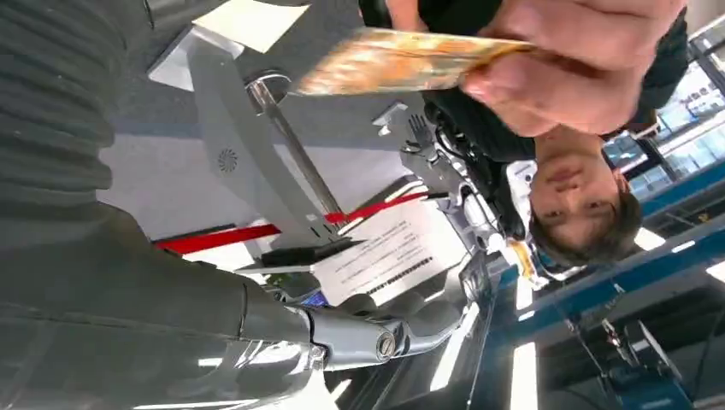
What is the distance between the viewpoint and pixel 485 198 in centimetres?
215.7

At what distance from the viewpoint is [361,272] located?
32.255ft

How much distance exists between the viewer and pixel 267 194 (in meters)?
1.40

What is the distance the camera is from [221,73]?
153.8 cm

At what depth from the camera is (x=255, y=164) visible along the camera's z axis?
138.7 centimetres

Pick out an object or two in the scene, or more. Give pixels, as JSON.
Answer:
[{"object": "card", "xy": [402, 62]}]

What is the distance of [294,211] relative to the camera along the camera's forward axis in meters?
1.40
